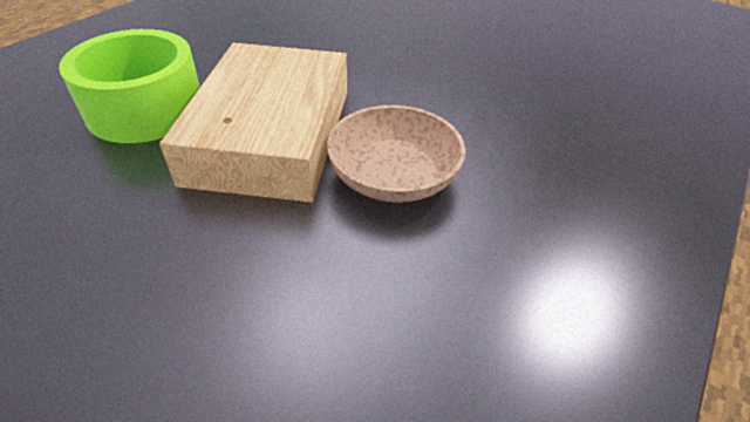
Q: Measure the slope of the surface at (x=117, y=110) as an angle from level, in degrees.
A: 90 degrees
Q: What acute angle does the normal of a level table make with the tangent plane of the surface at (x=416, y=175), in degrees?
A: 90 degrees
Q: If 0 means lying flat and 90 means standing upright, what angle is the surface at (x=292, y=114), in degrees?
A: 0 degrees
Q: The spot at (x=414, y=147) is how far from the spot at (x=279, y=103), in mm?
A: 108 mm
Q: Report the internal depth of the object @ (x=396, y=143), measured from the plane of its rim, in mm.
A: 22 mm
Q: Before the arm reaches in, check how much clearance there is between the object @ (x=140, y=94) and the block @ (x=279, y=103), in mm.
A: 17 mm
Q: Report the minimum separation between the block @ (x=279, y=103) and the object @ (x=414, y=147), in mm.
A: 4 mm
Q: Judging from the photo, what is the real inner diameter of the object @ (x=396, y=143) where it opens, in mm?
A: 93 mm
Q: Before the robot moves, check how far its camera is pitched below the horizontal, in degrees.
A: 46 degrees
